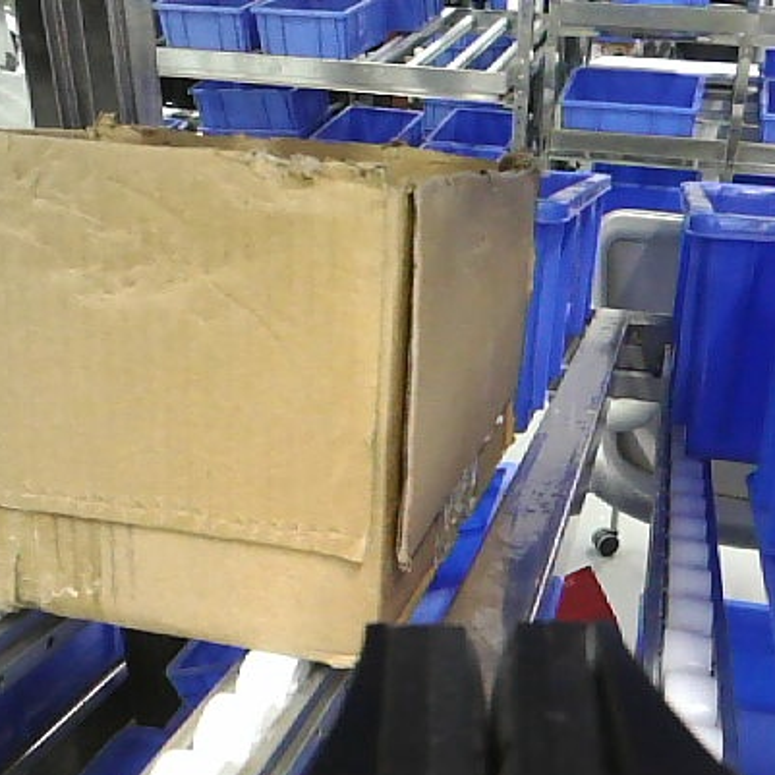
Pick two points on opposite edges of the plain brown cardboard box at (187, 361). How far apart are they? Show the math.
Real span ≈ 19.6 cm
Edge pixels: (168, 630), (204, 144)
Apparent span = √((204 − 168)² + (630 − 144)²) = 487 px
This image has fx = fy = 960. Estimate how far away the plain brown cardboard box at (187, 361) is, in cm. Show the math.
Distance from the camera = focal length × real span / apparent span = 960 × 19.6 / 487 = 38.6 cm
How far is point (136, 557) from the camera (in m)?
0.390
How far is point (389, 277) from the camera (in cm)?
33.3
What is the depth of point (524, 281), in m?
0.610
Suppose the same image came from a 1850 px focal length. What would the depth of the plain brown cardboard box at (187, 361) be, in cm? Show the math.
Distance from the camera = focal length × real span / apparent span = 1850 × 19.6 / 487 = 74.5 cm
